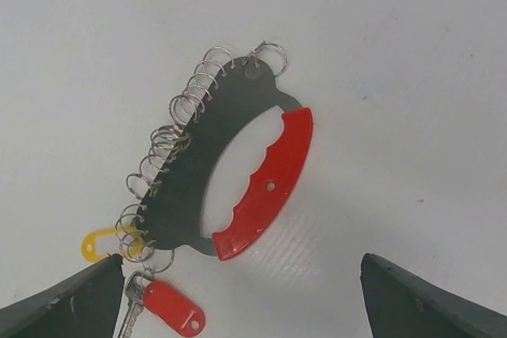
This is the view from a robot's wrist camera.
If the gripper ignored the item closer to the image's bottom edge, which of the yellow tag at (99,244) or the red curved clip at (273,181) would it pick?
The red curved clip
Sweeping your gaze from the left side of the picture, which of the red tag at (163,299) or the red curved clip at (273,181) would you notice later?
The red curved clip
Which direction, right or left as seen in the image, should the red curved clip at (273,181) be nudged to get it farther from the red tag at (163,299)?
Right
